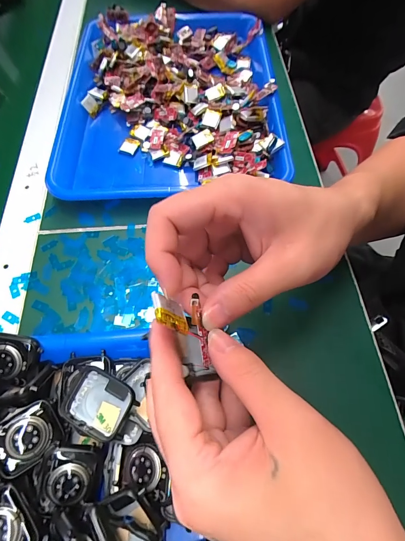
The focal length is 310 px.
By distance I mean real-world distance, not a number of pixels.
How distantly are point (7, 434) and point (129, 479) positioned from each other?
8.5cm

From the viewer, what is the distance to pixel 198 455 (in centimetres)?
12.3

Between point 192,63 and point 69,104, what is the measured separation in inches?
6.55

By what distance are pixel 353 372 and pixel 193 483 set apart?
7.25 inches

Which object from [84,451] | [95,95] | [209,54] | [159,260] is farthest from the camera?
[209,54]

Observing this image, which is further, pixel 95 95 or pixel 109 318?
pixel 95 95

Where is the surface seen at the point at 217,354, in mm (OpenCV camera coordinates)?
(8, 43, 157)

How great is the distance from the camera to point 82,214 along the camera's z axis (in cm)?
32.1

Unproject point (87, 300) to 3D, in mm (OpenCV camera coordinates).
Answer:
(-103, 27, 276)

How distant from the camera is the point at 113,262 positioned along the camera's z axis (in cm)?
29.5

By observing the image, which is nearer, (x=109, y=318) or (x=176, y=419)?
(x=176, y=419)

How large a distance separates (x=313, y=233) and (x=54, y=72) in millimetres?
468

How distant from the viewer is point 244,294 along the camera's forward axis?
0.543ft

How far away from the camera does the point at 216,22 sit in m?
0.458

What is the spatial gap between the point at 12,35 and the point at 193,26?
937mm

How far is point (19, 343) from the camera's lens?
21.9 centimetres

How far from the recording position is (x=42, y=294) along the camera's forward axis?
0.915 ft

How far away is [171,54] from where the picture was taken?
0.411 m

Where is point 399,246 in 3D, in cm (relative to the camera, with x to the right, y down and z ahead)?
(19.6, -2.3, 30.9)

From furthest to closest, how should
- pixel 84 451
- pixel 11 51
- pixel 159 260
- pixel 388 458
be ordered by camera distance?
1. pixel 11 51
2. pixel 388 458
3. pixel 84 451
4. pixel 159 260

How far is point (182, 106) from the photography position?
0.366 m

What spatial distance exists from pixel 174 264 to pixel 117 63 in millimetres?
363

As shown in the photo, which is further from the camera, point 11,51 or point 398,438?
point 11,51
